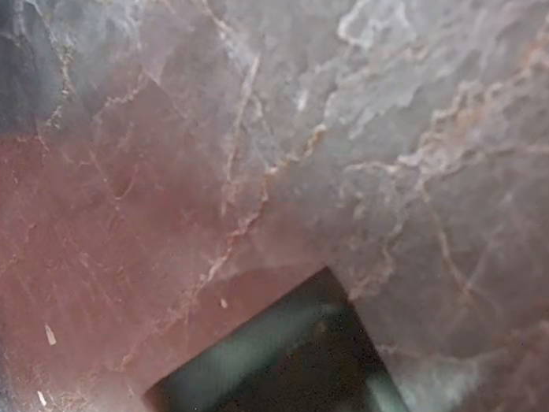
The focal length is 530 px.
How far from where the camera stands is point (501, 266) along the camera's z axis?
7.0 centimetres

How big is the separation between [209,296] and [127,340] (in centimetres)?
5.4

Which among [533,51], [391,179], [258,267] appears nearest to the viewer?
[533,51]

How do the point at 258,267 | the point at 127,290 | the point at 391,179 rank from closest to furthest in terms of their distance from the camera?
the point at 391,179 → the point at 258,267 → the point at 127,290

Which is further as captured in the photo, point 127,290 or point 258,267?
point 127,290

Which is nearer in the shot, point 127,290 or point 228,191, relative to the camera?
point 228,191

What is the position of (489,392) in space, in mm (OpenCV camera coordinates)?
(33, 27, 77)

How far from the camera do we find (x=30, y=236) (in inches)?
8.61

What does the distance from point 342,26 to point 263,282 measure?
0.054 meters

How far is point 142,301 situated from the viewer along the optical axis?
16.4cm

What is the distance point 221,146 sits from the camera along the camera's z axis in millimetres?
116

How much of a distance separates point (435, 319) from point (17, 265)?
196 mm

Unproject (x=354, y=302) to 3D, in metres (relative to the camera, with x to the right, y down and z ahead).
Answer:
(0.015, 0.017, 0.096)

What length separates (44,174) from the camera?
0.193 metres

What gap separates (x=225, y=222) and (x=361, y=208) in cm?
4.0

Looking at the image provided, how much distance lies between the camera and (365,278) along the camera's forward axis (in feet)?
0.304

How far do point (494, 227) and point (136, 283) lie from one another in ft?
0.382

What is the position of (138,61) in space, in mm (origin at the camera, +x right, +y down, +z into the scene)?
(-28, -30, 132)

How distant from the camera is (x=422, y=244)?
8.1cm

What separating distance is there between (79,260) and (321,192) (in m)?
0.117

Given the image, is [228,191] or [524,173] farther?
[228,191]

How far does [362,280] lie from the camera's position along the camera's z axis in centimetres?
9.3

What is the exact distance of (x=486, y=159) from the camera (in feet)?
0.225
